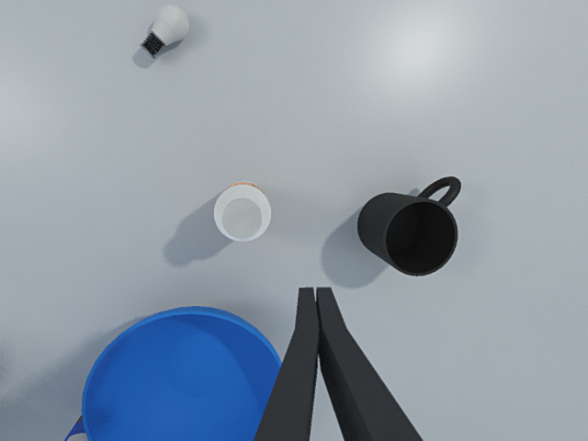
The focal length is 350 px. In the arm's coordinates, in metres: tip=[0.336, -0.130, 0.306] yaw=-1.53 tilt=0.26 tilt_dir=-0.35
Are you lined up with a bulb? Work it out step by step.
Bulb: at (166, 28)
Going straight down, the gripper lands at: (270, 212)
Gap right in the image ~ -0.092 m
Gap up in the image ~ 0.170 m
Image right, in the arm's axes = (cos(yaw), sin(yaw)) = (cos(-1.53), sin(-1.53)) = (0.041, -0.999)
Image up, in the arm's axes = (-sin(yaw), cos(yaw)) = (0.999, 0.041)
Move = gap right * image right + gap up * image up = -0.092 * (0.041, -0.999) + 0.170 * (0.999, 0.041) = (0.166, 0.099) m
Target = tip + move = (0.336, -0.130) + (0.166, 0.099) = (0.502, -0.031) m
Length of the move = sqrt(0.166**2 + 0.099**2) = 0.193 m
Lined up (within 0.02 m)? 0.193 >= 0.02, so no
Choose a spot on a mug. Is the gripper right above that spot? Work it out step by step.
Mug: at (412, 228)
Going straight down, the gripper lands at: (270, 212)
Gap right in the image ~ 0.159 m
Gap up in the image ~ -0.021 m
Image right, in the arm's axes = (cos(yaw), sin(yaw)) = (cos(-1.53), sin(-1.53)) = (0.041, -0.999)
Image up, in the arm's axes = (-sin(yaw), cos(yaw)) = (0.999, 0.041)
Move = gap right * image right + gap up * image up = 0.159 * (0.041, -0.999) + (-0.021) * (0.999, 0.041) = (-0.014, -0.160) m
Target = tip + move = (0.336, -0.130) + (-0.014, -0.160) = (0.322, -0.290) m
Length of the move = sqrt((-0.014)**2 + (-0.160)**2) = 0.161 m
Lined up (within 0.02 m)? 0.161 >= 0.02, so no
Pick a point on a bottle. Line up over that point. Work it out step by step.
Bottle: at (243, 211)
Going straight down, the gripper lands at: (270, 212)
Gap right in the image ~ -0.027 m
Gap up in the image ~ 0.015 m
Image right, in the arm's axes = (cos(yaw), sin(yaw)) = (cos(-1.53), sin(-1.53)) = (0.041, -0.999)
Image up, in the arm's axes = (-sin(yaw), cos(yaw)) = (0.999, 0.041)
Move = gap right * image right + gap up * image up = -0.027 * (0.041, -0.999) + 0.015 * (0.999, 0.041) = (0.014, 0.028) m
Target = tip + move = (0.336, -0.130) + (0.014, 0.028) = (0.350, -0.102) m
Length of the move = sqrt(0.014**2 + 0.028**2) = 0.031 m
Lined up to begin with (within 0.02 m)? 0.031 >= 0.02, so no
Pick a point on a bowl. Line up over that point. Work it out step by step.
Bowl: at (181, 379)
Going straight down, the gripper lands at: (270, 212)
Gap right in the image ~ -0.101 m
Gap up in the image ~ -0.184 m
Image right, in the arm's axes = (cos(yaw), sin(yaw)) = (cos(-1.53), sin(-1.53)) = (0.041, -0.999)
Image up, in the arm's axes = (-sin(yaw), cos(yaw)) = (0.999, 0.041)
Move = gap right * image right + gap up * image up = -0.101 * (0.041, -0.999) + (-0.184) * (0.999, 0.041) = (-0.188, 0.093) m
Target = tip + move = (0.336, -0.130) + (-0.188, 0.093) = (0.148, -0.037) m
Length of the move = sqrt((-0.188)**2 + 0.093**2) = 0.210 m
Lined up to begin with (within 0.02 m)? 0.210 >= 0.02, so no
